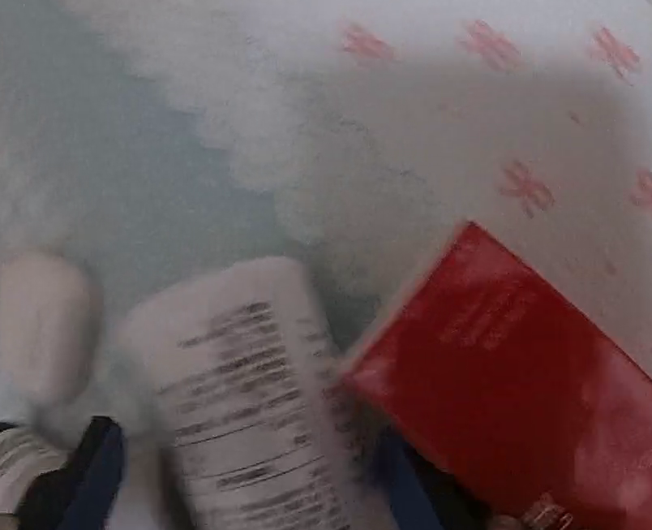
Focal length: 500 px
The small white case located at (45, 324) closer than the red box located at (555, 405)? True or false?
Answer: false
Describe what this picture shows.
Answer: A blurry close-up shows a red box, a white item covered in dark printed text and a small rounded white object on a pale green and white patterned surface, with dark gripper parts at the bottom edge.
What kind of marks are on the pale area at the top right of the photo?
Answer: It has small, scattered reddish-pink marks that look like flowers or characters.
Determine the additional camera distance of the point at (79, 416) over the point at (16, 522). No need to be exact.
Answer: 4 inches
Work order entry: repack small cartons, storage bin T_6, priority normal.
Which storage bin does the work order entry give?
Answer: The work order entry gives storage bin T_6.
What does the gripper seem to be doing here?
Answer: Handling small items on a surface
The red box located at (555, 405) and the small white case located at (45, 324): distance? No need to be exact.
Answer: 7 inches
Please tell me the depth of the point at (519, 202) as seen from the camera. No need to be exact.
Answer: 5 inches
